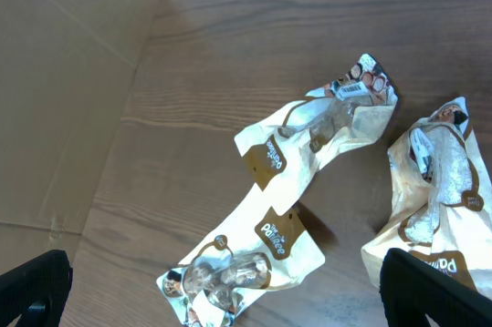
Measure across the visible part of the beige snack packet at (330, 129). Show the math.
Physical span ~ 20.8 cm
Opposite edges: (254, 177), (394, 89)
Span in pixels = sqrt((394 - 254)**2 + (177 - 89)**2) = 165 px
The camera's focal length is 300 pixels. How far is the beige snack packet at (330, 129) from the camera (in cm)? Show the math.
Distance = focal length * physical span / span in pixels = 300 * 20.8 / 165 = 37.8 cm
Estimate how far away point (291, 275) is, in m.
0.356
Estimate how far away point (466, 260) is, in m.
0.302
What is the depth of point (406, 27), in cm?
40.9
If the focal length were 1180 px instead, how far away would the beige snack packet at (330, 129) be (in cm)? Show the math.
Distance = focal length * physical span / span in pixels = 1180 * 20.8 / 165 = 148.8 cm
